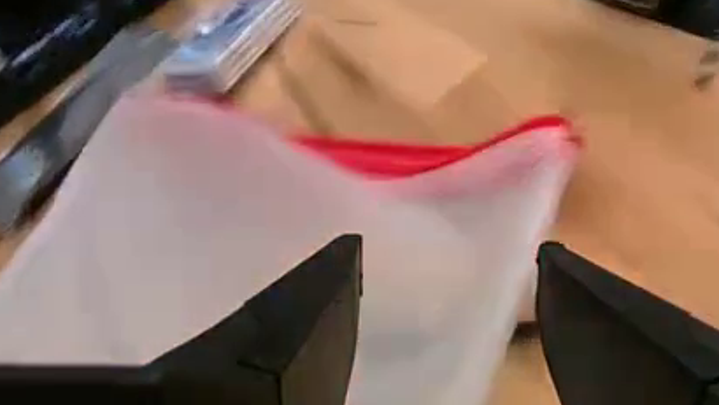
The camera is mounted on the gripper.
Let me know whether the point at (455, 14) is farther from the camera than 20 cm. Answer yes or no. Yes
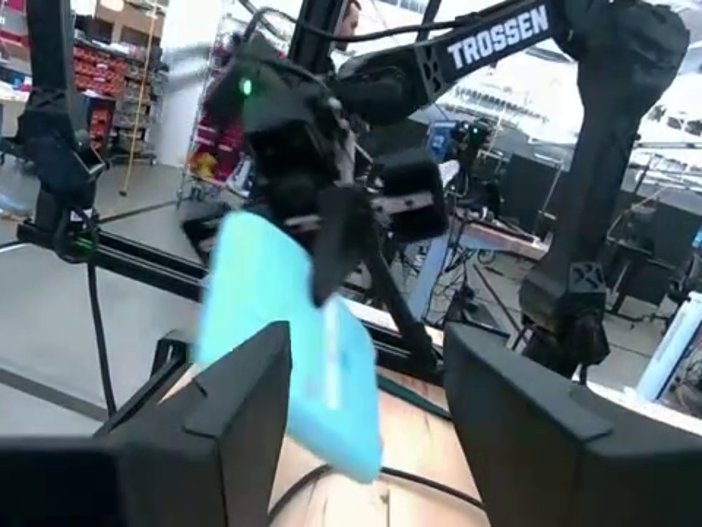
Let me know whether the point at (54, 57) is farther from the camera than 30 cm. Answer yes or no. Yes
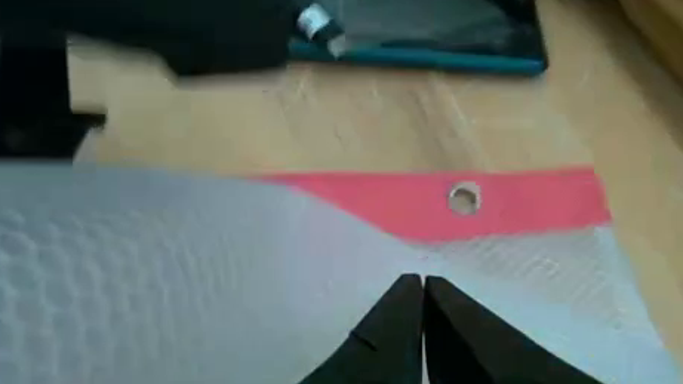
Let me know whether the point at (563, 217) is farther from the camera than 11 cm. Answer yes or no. Yes
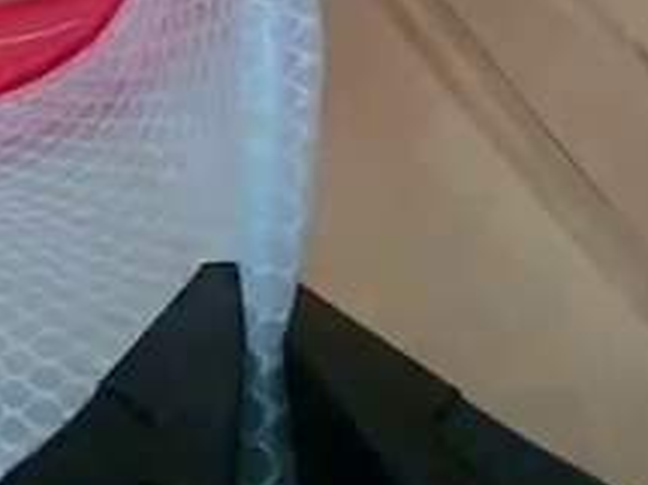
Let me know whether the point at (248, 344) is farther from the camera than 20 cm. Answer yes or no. No
